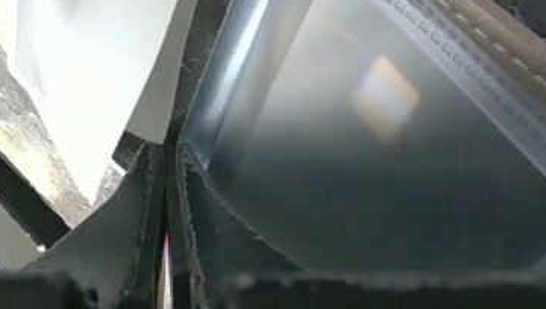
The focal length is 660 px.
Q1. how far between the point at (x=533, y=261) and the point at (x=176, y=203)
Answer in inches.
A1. 2.2 inches

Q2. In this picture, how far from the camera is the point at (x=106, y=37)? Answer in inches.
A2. 5.7 inches

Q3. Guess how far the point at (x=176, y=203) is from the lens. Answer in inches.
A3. 4.2 inches

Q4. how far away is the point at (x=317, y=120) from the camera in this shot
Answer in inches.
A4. 4.8 inches

